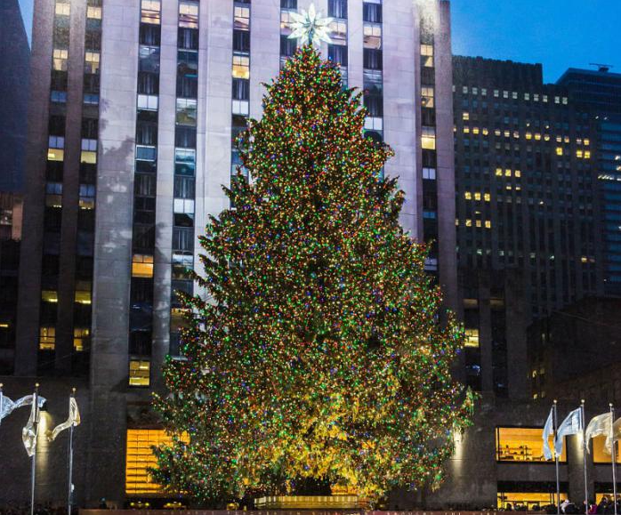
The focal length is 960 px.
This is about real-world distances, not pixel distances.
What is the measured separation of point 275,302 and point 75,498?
30118mm

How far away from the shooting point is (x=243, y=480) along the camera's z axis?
38906mm

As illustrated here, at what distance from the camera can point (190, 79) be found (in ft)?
239

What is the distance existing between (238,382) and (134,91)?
38.2m

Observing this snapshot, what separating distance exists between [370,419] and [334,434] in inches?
91.3

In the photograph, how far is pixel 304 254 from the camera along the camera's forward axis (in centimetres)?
3897

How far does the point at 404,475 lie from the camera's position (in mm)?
40531

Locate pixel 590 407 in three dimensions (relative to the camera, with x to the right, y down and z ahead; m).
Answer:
(20.47, 11.00, 70.44)

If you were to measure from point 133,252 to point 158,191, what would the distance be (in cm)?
496

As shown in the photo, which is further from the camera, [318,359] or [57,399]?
[57,399]

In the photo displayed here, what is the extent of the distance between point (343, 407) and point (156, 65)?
42278 mm

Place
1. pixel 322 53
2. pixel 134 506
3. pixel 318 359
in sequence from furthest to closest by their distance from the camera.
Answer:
pixel 322 53, pixel 134 506, pixel 318 359

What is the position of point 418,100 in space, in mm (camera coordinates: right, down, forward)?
(8953, -13042, 79750)

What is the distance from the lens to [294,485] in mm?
40031

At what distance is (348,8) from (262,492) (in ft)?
151

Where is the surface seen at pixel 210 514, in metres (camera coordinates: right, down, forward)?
(-3.40, 8.73, 32.69)

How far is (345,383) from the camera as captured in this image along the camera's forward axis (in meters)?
37.7

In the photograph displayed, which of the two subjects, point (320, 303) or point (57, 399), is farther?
point (57, 399)

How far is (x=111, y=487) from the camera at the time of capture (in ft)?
206

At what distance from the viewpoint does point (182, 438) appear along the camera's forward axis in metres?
66.2

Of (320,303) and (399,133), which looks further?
(399,133)

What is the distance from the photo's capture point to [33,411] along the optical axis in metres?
37.1

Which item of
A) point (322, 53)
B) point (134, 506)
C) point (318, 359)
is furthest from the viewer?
point (322, 53)
